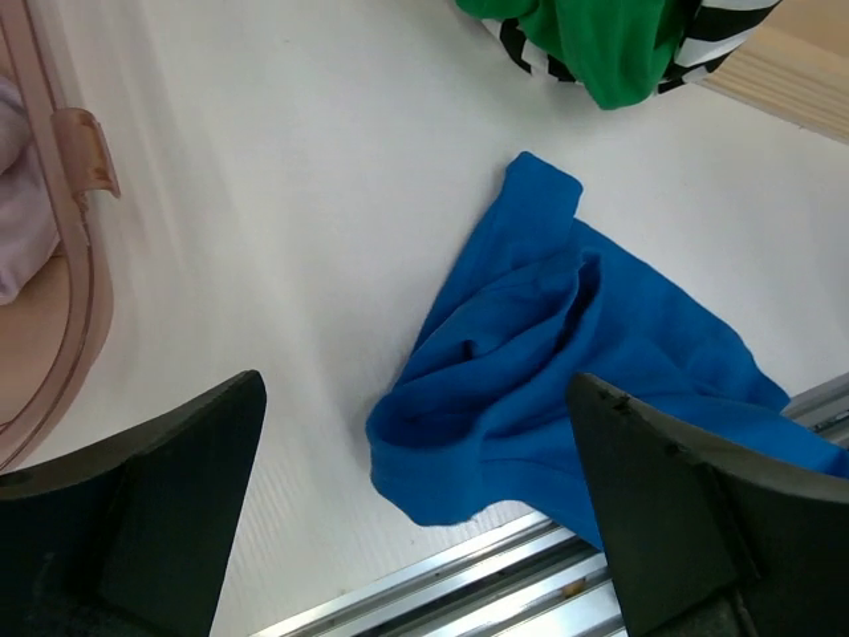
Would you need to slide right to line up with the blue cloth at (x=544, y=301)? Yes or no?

yes

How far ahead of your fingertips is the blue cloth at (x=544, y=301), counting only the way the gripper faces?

It's 12.9 cm.

